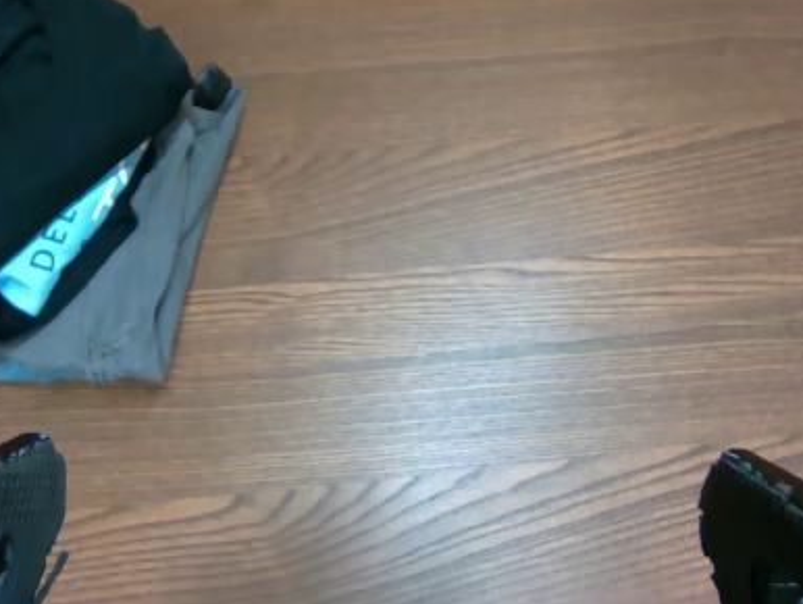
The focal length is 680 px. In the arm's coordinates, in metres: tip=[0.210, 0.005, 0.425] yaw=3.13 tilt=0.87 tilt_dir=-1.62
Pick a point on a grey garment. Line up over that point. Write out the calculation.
Grey garment: pixel (115, 307)
Going straight down, the gripper lands at: (355, 520)
Gap right in the image: about -0.171 m
Gap up in the image: about 0.132 m
Image right, in the arm's axes = (cos(yaw), sin(yaw)) = (cos(3.13), sin(3.13)) = (-1.000, 0.012)
Image up, in the arm's axes = (-sin(yaw), cos(yaw)) = (-0.012, -1.000)
Move = gap right * image right + gap up * image up = -0.171 * (-1.000, 0.012) + 0.132 * (-0.012, -1.000) = (0.169, -0.134) m
Target = tip + move = (0.210, 0.005) + (0.169, -0.134) = (0.379, -0.129) m
Length of the move = sqrt(0.169^2 + (-0.134)^2) = 0.216 m
Already lined up (within 0.02 m)? 0.216 >= 0.02, so no
